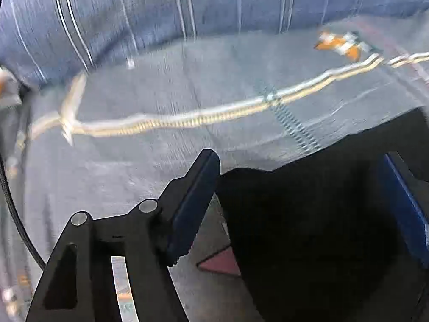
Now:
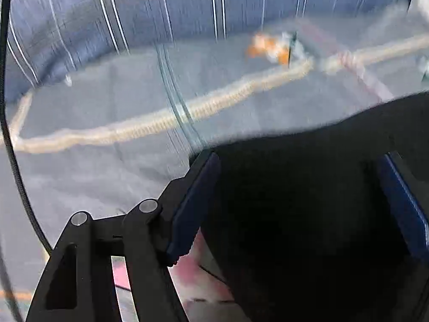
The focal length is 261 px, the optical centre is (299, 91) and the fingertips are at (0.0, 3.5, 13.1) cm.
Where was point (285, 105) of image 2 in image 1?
[364, 94]
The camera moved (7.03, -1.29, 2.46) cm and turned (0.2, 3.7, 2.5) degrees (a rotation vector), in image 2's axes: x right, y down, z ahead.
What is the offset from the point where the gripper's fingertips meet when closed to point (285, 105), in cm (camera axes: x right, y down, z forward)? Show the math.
Match in image 1: (364, 94)
Lens distortion: small
With the camera's turn undone = (364, 94) rotated by (-0.2, -3.7, -2.5) degrees = (346, 92)
Parallax in x = 346 − 285 = 61 px
Pixels from centre = 346 − 299 = 47 px
Depth = (focal length × move right − pixels from centre × move ahead) / parallax = (261 × 7.03 − 47 × 2.46) / 61 = (1834.83 − 115.62) / 61 = 1719.21 / 61 = 28.2 cm
Right of the camera = (x − centre x) × depth / focal length = (285 − 299) × 28.2 / 261 = -1.5 cm
Down from the camera = (y − centre y) × depth / focal length = (105 − 91) × 28.2 / 261 = 1.5 cm
Offset = (right, down, depth) − fingertips = (-1.5, 1.5, 28.2) − (0.0, 3.5, 13.1) = (-1.5, -2.0, 15.1) cm
Would the fingertips close on that exact spot? no
